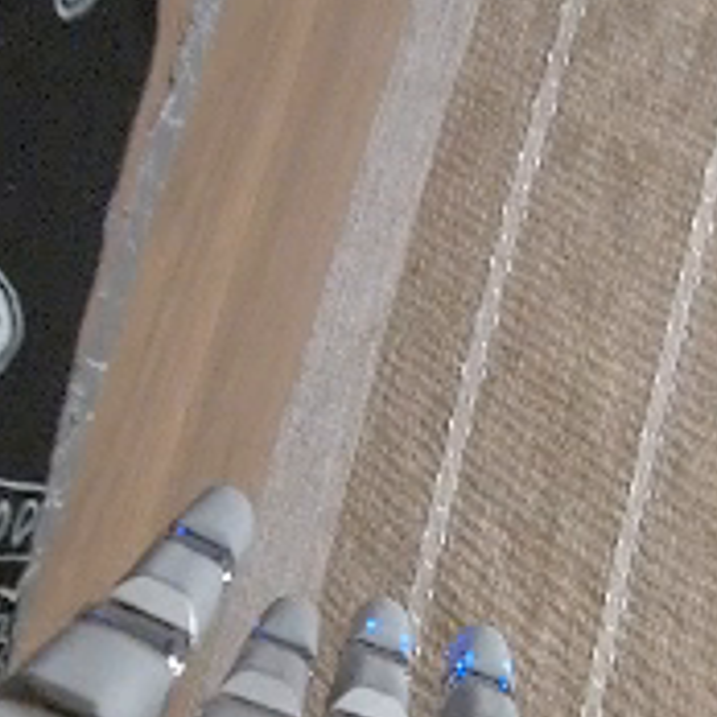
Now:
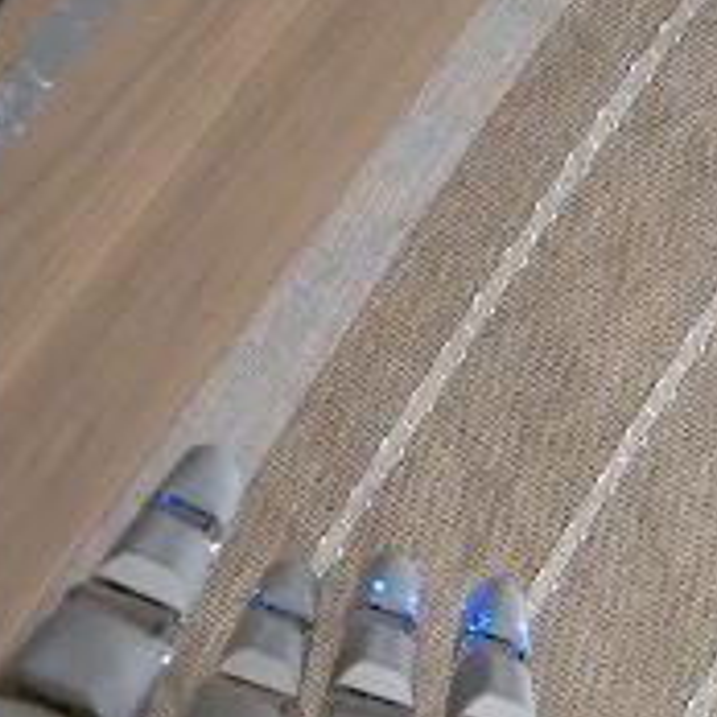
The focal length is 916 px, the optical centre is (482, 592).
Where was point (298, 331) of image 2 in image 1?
[313, 461]
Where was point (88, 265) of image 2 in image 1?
[153, 492]
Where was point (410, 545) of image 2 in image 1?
[479, 617]
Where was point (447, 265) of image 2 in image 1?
[427, 348]
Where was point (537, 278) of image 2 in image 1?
[513, 327]
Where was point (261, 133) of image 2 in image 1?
[249, 306]
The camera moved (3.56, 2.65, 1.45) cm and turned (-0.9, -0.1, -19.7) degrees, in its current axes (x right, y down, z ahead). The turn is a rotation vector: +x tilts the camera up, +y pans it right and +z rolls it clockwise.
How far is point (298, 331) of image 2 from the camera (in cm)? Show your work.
Match in image 1: (313, 461)
Lens distortion: small, but non-square pixels can throw off triangulation
Estimated depth ≈ 49.3 cm
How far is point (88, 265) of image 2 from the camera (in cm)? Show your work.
Match in image 1: (153, 492)
Lens distortion: small, but non-square pixels can throw off triangulation
Estimated depth ≈ 30.8 cm
